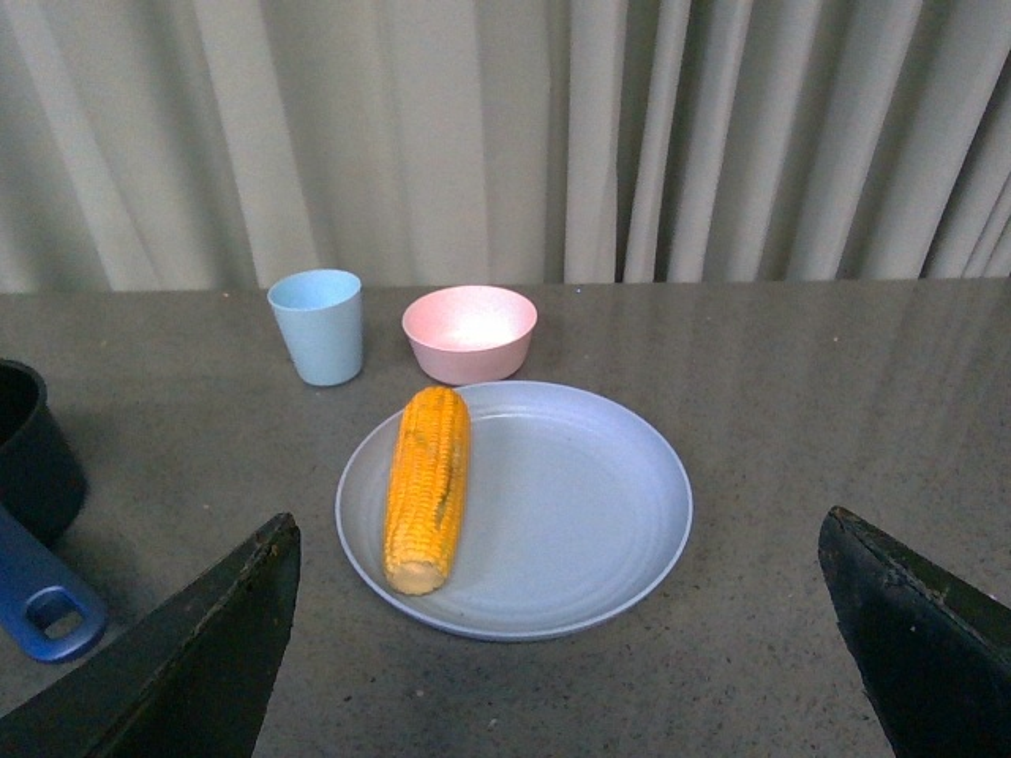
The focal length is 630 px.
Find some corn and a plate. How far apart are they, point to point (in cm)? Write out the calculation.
Corn: pixel (428, 488), depth ~ 37.2 cm
Plate: pixel (586, 504), depth ~ 41.7 cm
Gap in the image plane ~ 10.1 cm
Depth gap = 41.7 - 37.2 = 4.5 cm
Total distance = sqrt(gap in the image plane**2 + depth gap**2) = sqrt(10.1**2 + 4.5**2) = 11.1 cm
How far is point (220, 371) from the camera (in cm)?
57.0
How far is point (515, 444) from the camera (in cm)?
46.8
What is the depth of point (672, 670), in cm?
32.4
